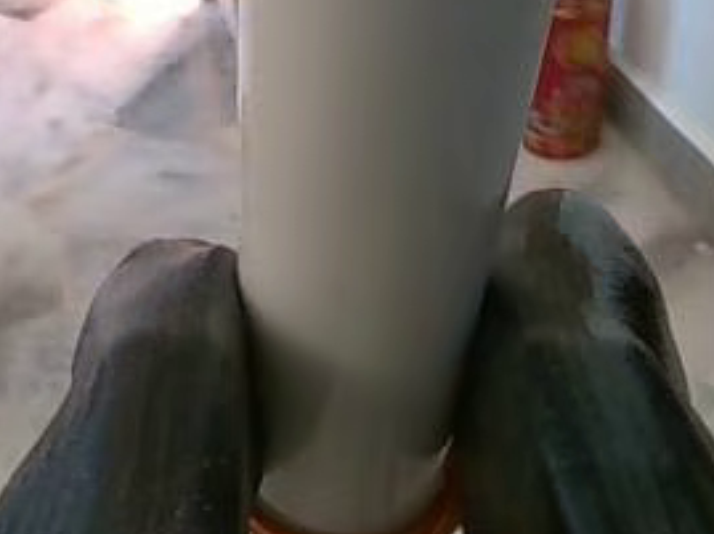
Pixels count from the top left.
distance from the broom handle at column 380, row 22 to point column 19, row 192 is roughly 131 cm
From the look of it, the broom handle at column 380, row 22 is 7 cm from the camera.
When point column 399, row 367 and point column 19, row 192 are compared by camera distance, the farther is point column 19, row 192.
Point column 282, row 272 lies at roughly 8 cm from the camera.
Relative to the camera, point column 619, row 62 sits at a depth of 126 cm.
From the viewpoint of this photo, point column 372, row 375 is 9 cm away.
From where the picture was taken, point column 508, row 86 is about 7 cm away.
The camera is separated from point column 367, row 434 by 9 cm.
